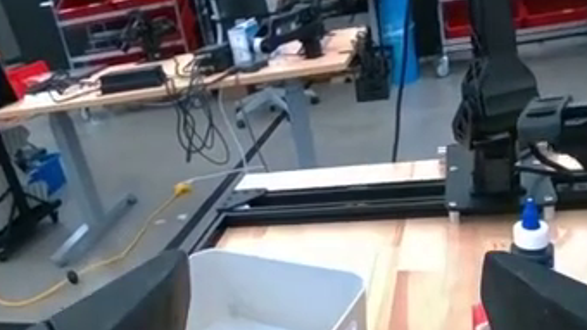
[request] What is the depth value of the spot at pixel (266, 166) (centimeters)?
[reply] Roughly 335.3 centimeters.
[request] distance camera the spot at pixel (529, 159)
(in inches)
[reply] Roughly 28.4 inches.
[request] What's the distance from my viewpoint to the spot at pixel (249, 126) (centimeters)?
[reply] Roughly 394.2 centimeters.
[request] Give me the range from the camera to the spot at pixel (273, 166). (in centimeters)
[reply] Roughly 332.8 centimeters.
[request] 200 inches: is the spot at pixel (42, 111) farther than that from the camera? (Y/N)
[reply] N.
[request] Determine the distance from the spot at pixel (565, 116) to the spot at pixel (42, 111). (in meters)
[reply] Roughly 2.241 meters.
